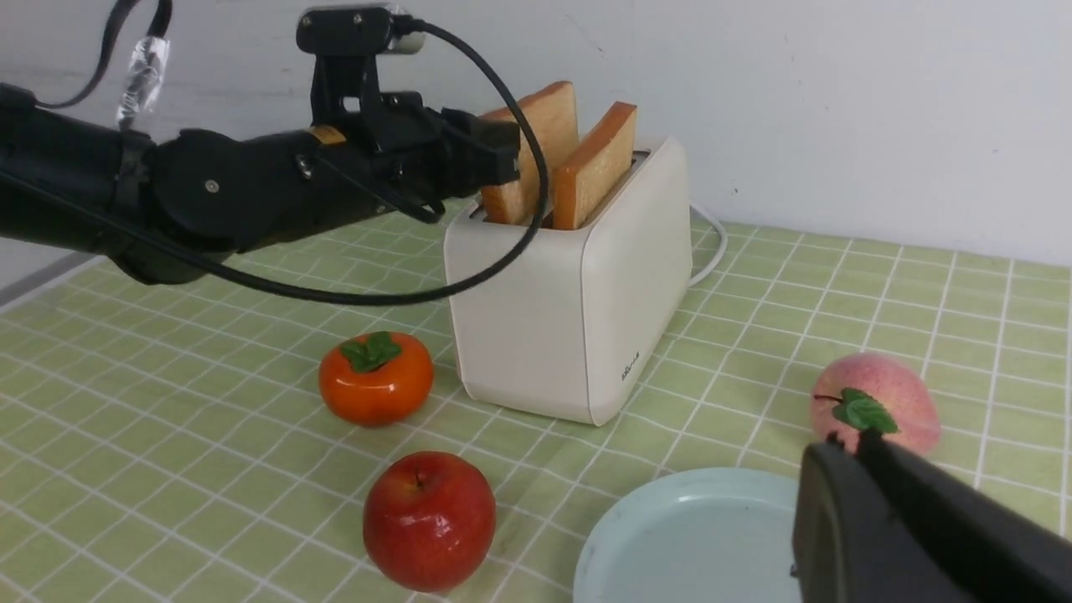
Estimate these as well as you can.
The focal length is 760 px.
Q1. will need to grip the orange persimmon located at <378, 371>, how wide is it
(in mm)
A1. roughly 89 mm

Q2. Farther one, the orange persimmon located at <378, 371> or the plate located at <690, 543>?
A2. Looks like the orange persimmon.

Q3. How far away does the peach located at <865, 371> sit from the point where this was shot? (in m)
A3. Around 0.495 m.

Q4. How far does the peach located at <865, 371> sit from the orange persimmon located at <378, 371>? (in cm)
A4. Roughly 35.2 cm.

